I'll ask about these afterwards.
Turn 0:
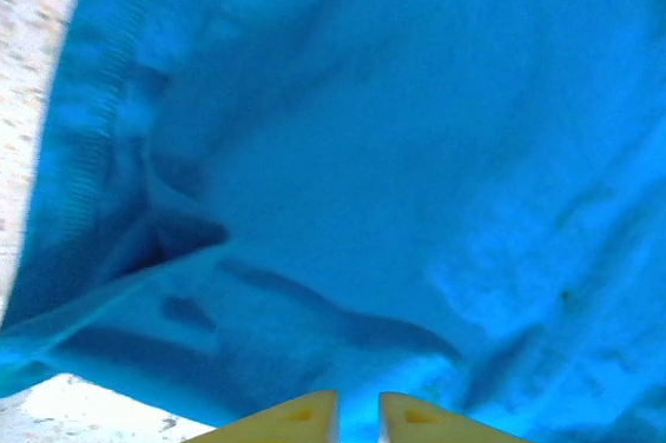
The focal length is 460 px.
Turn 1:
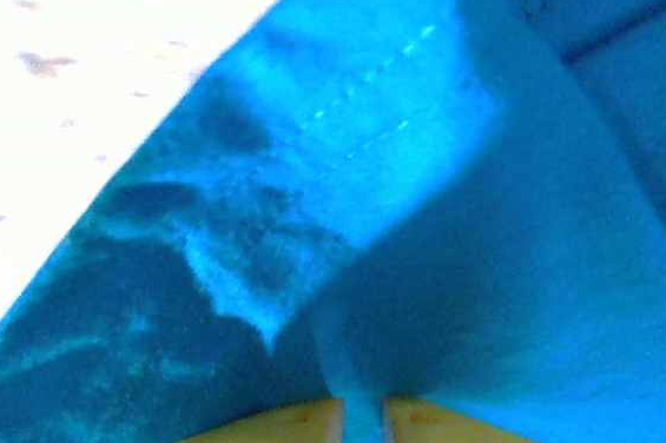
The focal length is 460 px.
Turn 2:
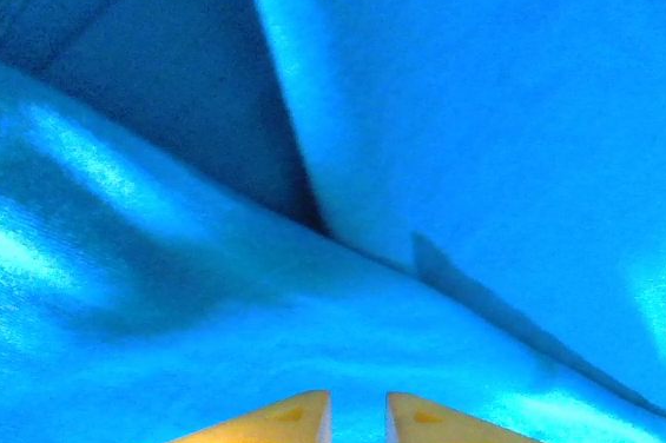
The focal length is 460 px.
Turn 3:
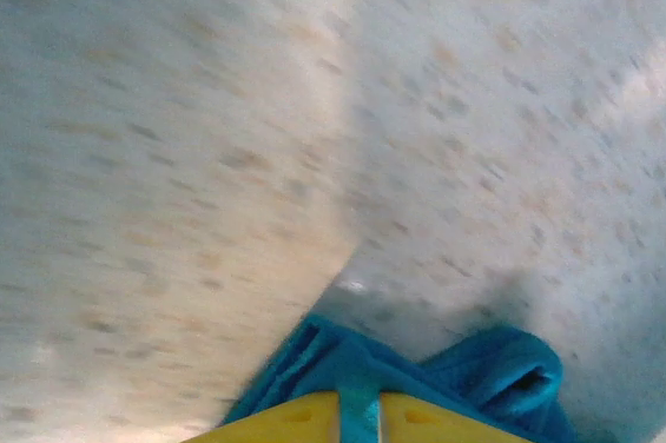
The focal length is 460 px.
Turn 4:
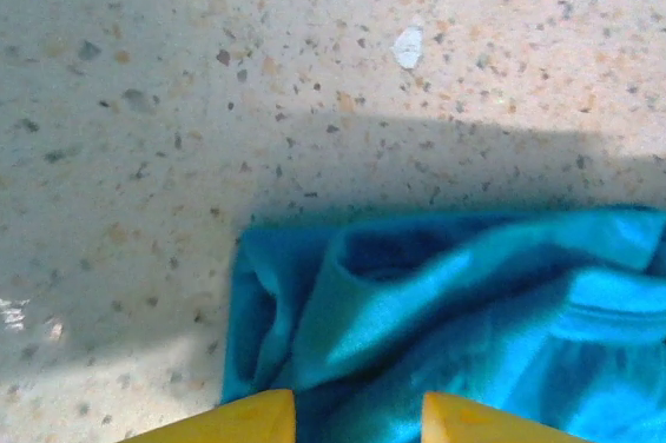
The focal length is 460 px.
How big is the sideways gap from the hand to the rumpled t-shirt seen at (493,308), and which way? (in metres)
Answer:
right: 0.031 meters
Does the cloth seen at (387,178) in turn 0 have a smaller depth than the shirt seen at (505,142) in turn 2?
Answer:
no
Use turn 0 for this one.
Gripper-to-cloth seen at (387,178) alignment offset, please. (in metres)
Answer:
right: 0.012 meters / up: 0.007 meters
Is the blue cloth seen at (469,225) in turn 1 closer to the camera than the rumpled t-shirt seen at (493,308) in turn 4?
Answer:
yes
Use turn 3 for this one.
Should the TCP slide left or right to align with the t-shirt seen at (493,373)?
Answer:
right
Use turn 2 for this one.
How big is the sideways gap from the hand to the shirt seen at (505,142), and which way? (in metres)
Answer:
right: 0.037 meters
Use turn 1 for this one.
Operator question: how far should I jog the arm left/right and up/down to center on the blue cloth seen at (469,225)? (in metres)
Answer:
right: 0.018 meters / up: 0.042 meters
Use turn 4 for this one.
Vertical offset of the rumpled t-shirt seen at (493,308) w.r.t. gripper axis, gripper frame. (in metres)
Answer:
up: 0.013 meters
